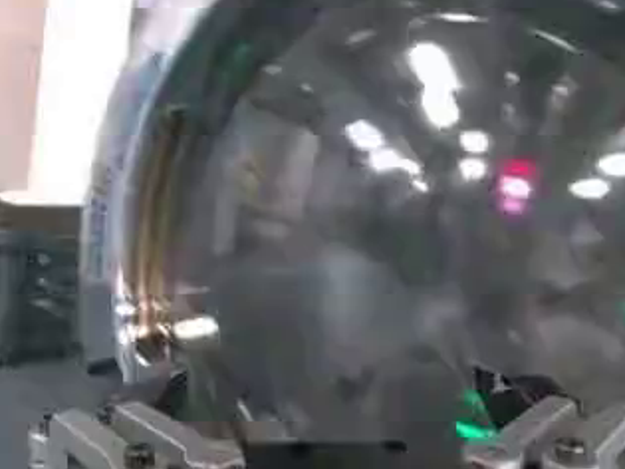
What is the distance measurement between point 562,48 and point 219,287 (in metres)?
0.294

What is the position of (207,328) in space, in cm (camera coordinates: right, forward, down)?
(-8.2, 50.9, 7.3)

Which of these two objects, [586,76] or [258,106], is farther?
[258,106]

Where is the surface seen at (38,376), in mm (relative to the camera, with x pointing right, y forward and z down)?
(-650, 1550, 336)

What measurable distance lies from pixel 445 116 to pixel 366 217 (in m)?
0.086

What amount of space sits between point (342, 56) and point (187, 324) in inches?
9.23

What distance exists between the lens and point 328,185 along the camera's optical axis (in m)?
0.468

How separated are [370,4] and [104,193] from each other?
0.843ft

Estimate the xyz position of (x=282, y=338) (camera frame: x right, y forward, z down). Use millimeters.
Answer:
(-22, 482, 76)

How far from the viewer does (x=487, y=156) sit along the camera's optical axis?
0.400m

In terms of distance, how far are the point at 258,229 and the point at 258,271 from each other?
0.031 meters

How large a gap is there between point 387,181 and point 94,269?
0.256 meters

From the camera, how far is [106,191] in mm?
531

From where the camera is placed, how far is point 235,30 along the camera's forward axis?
0.472 metres

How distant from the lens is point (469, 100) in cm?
40.6

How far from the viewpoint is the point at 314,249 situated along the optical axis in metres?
0.474

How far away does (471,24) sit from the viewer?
401 millimetres

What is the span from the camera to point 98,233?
533mm

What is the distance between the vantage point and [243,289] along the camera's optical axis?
501 mm
